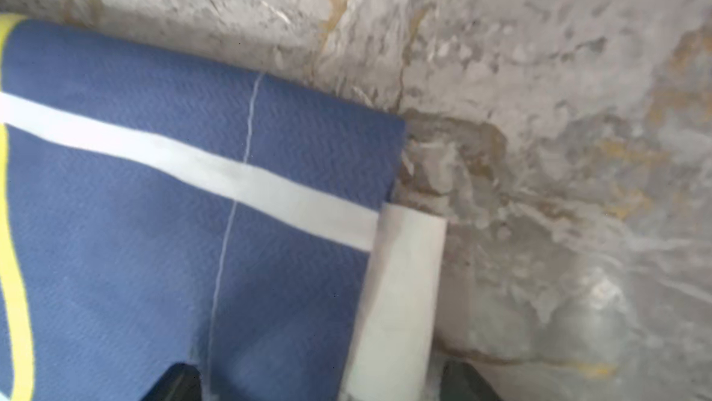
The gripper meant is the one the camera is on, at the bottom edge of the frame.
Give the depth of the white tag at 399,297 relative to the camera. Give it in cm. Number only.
9.3
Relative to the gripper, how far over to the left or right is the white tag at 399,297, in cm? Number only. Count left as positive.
-1.5
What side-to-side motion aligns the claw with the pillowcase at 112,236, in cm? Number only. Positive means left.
+5.7
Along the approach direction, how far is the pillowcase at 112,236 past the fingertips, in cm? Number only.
2.1
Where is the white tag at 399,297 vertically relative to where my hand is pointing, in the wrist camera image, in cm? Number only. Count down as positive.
-1.9
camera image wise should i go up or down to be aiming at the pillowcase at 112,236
up
